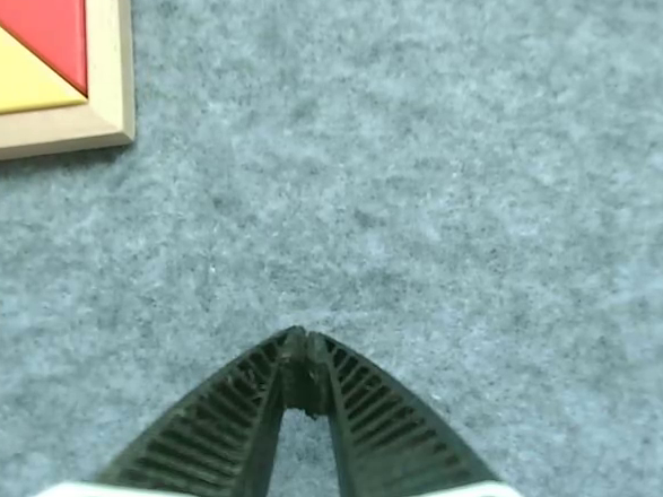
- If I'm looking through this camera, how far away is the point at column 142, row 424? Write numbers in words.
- Fourteen centimetres
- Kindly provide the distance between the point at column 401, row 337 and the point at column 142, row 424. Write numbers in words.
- Seven centimetres
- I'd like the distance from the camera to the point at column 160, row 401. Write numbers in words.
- Fourteen centimetres
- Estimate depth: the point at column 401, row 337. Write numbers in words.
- Fourteen centimetres
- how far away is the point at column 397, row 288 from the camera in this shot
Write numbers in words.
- Fourteen centimetres
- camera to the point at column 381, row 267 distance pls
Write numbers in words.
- Fourteen centimetres
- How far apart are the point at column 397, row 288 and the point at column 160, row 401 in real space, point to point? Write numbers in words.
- Seven centimetres
